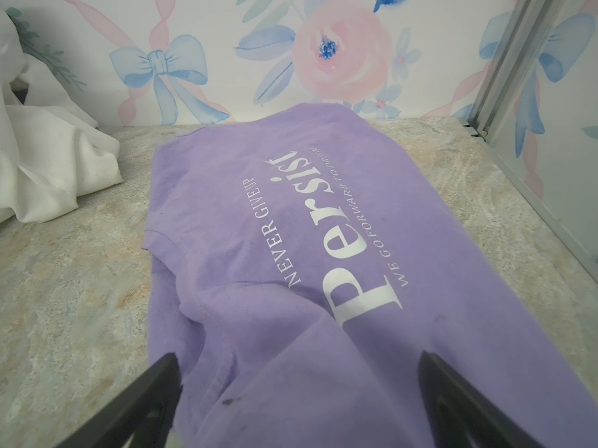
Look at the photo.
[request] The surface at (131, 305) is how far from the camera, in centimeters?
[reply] 20.4 cm from the camera.
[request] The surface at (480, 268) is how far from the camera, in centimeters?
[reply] 18.5 cm from the camera.
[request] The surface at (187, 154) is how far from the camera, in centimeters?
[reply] 30.1 cm from the camera.
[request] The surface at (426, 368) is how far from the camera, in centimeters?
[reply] 8.2 cm from the camera.
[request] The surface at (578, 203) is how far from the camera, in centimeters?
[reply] 28.2 cm from the camera.
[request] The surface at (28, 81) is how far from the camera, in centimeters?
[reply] 32.1 cm from the camera.
